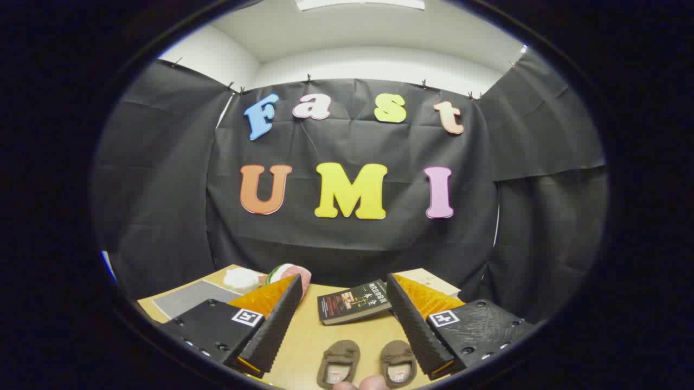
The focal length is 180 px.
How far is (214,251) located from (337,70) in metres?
1.68

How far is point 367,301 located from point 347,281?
1.170 ft

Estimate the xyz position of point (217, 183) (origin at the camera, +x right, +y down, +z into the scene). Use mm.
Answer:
(-835, -100, 844)

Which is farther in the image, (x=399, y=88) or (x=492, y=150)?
(x=399, y=88)

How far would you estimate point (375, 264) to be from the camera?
809mm

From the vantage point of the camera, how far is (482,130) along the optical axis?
828mm

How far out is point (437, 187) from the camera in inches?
32.91

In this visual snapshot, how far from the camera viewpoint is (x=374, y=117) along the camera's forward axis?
2.935 feet

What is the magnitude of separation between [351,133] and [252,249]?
926 mm

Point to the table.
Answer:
(303, 346)

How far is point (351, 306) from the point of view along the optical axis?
0.46 meters

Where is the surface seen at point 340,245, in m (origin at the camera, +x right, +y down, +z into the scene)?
(-0.055, 0.269, 0.820)

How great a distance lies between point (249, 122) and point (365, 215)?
1028mm

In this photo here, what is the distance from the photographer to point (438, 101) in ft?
2.91

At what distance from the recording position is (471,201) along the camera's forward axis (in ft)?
2.69

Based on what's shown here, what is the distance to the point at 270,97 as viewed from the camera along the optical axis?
941mm
